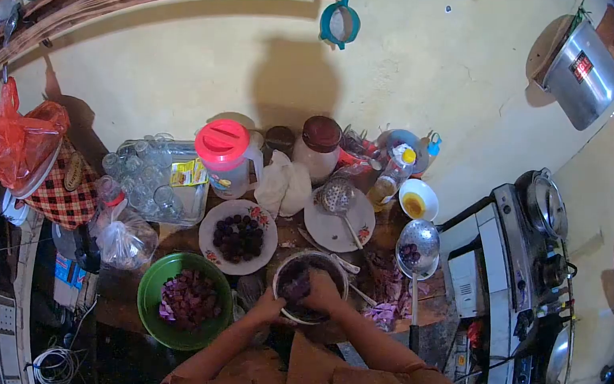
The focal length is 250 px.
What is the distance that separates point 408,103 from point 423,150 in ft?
0.653

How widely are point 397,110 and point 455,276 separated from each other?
4.881 feet

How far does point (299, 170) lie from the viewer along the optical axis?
25.74 inches

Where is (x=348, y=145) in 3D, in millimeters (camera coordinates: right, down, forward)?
(127, -139, 729)

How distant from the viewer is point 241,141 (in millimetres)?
538

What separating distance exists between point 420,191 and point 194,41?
800 millimetres

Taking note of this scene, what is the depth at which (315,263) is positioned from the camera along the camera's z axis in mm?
579

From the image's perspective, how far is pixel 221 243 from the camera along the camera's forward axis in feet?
2.066

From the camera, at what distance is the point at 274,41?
46.5 cm

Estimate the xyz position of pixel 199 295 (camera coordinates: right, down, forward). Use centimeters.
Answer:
(-27.0, 27.1, 55.3)

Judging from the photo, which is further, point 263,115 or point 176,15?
point 263,115

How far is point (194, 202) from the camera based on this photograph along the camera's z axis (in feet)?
2.283

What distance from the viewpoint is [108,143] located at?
71.0 centimetres

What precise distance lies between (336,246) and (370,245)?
0.109m

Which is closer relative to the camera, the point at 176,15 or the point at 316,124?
the point at 176,15

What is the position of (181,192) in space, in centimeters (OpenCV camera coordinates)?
(-39.1, 0.3, 70.2)

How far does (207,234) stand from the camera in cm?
62.9

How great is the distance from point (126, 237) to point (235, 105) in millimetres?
469

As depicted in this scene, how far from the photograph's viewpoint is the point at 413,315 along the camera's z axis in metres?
0.552

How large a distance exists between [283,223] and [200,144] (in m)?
0.327

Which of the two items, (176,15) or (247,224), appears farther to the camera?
(247,224)
